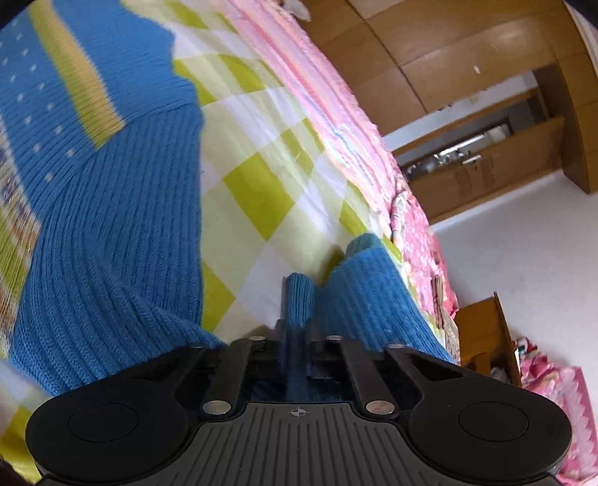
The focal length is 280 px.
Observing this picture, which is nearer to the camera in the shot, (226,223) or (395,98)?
(226,223)

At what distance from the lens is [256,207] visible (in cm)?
19.5

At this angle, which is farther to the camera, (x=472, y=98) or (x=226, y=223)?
(x=472, y=98)

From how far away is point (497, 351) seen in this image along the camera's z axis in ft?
3.38

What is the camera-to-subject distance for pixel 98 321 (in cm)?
7.8

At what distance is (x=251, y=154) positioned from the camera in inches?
8.21

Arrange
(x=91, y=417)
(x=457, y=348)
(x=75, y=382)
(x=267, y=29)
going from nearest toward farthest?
(x=91, y=417) → (x=75, y=382) → (x=267, y=29) → (x=457, y=348)

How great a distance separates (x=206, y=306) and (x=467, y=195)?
9.616ft

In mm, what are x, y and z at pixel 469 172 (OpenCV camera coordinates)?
(1506, -760, 2053)

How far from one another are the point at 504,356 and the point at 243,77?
1.44 meters

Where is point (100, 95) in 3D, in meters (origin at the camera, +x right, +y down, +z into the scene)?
(-0.105, -0.086, 0.101)

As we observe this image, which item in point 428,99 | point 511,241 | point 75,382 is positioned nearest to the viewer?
point 75,382

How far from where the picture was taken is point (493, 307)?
4.001 ft

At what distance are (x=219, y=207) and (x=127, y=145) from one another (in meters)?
0.07

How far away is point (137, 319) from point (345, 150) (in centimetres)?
45.4

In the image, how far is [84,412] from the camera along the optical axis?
0.04 meters

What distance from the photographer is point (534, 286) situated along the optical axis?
5.008 feet

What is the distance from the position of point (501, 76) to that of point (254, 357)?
7.959 ft

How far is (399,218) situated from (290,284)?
0.44 m

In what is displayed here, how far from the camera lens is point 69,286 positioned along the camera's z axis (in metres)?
0.07

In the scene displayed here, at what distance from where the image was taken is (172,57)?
0.491ft

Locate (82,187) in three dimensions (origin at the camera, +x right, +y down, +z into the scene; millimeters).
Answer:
(-89, -29, 86)

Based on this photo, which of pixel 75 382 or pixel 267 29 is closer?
pixel 75 382
